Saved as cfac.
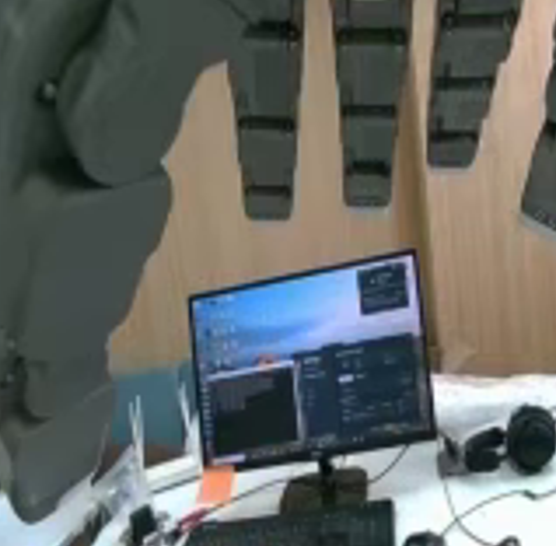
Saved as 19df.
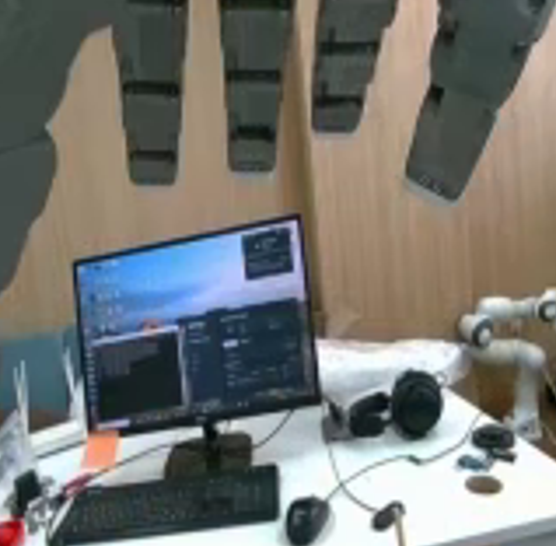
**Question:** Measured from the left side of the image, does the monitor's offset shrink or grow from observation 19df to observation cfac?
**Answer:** grow

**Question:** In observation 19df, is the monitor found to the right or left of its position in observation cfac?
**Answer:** left

